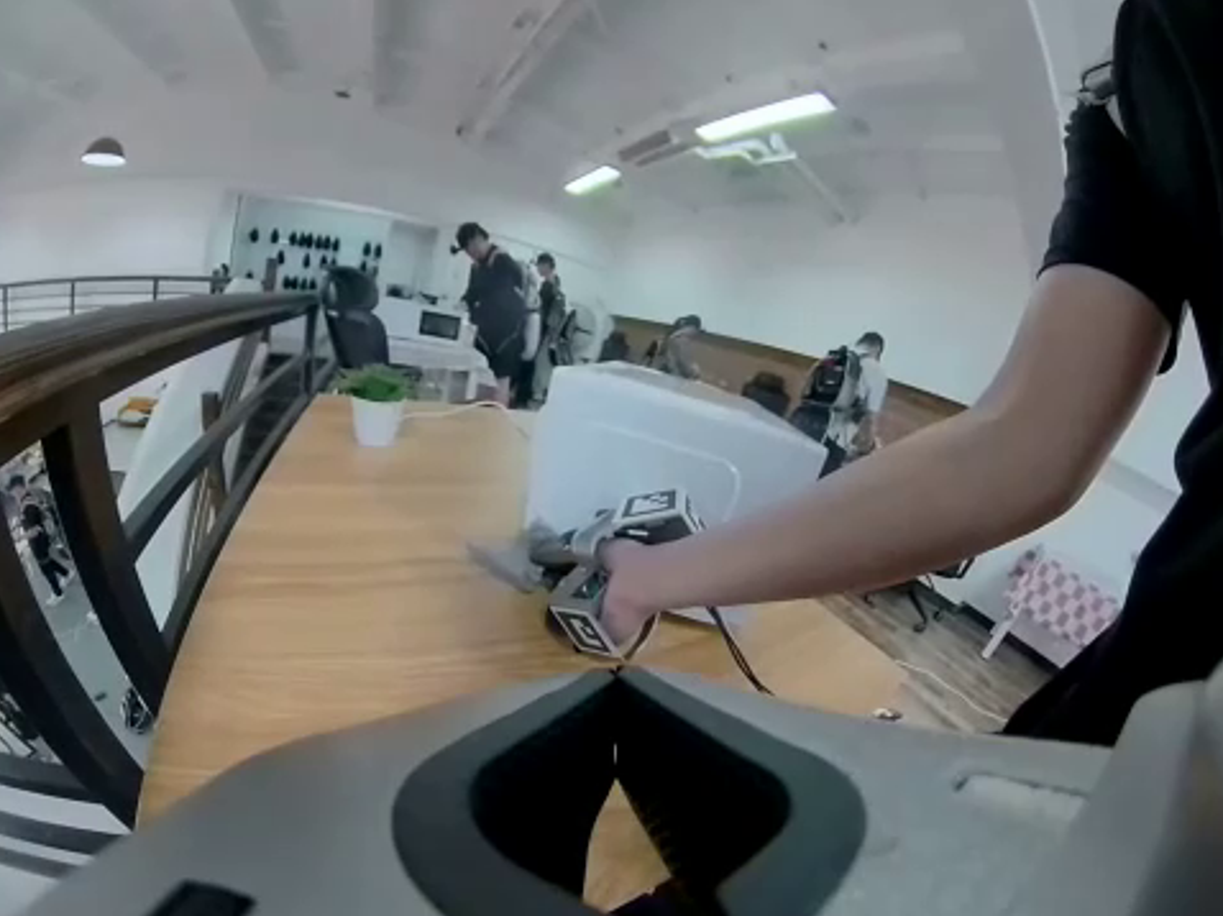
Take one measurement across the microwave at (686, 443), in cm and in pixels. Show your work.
Physical size ≈ 29.8 cm
Edges: (533, 449), (809, 440)
Size in the image = √((809 - 533)² + (449 - 440)²) = 276 px
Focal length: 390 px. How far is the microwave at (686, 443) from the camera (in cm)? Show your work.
Distance = focal length × physical size / size in the image = 390 × 29.8 / 276 = 42.1 cm
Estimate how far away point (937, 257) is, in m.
2.387
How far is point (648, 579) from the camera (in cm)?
28.1
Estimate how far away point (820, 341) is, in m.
3.260
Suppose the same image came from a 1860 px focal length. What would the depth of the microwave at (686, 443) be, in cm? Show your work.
Distance = focal length × physical size / size in the image = 1860 × 29.8 / 276 = 200.8 cm
